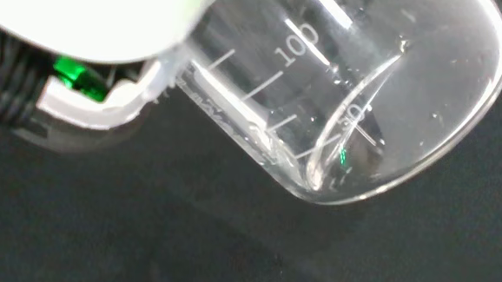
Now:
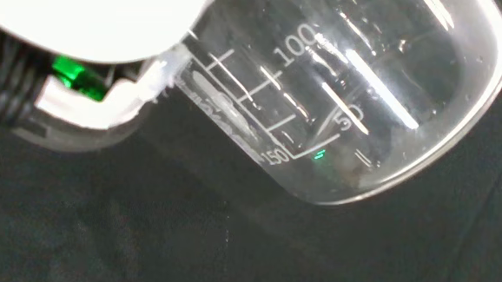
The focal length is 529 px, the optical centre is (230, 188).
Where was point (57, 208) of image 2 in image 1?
[95, 277]
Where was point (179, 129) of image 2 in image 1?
[215, 183]
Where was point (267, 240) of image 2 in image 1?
out of view
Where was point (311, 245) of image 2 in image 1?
out of view
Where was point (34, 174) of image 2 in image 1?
[69, 244]
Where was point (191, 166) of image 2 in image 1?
[233, 220]
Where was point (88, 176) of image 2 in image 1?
[124, 241]
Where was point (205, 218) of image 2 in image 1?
[255, 275]
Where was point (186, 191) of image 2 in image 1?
[230, 247]
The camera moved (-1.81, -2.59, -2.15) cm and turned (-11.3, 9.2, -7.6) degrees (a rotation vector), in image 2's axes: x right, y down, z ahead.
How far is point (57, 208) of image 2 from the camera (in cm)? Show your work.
In image 1: (95, 277)
Lens distortion: small
Without the rotation = (95, 277) rotated by (11.3, -9.2, 7.6) degrees = (-2, 149)
Disparity in x = -2 − 57 = -59 px
Pixels from centre = -2 − 230 = -232 px
Depth = (focal length × move right − pixels from centre × move ahead) / disparity = (529 × (-1.81) − (-232) × (-2.15)) / (-59) = (-957.49 − 498.8) / (-59) = -1456.29 / (-59) = 24.7 cm
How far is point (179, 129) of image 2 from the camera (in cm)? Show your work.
In image 1: (215, 183)
Lens distortion: small
Without the rotation = (215, 183) rotated by (11.3, -9.2, 7.6) degrees = (135, 68)
Disparity in y = 68 − 129 = -61 px
Pixels from centre = 68 − 188 = -120 px
Depth = (focal length × move down − pixels from centre × move ahead) / disparity = (529 × (-2.59) − (-120) × (-2.15)) / (-61) = (-1370.11 − 258) / (-61) = -1628.11 / (-61) = 26.7 cm
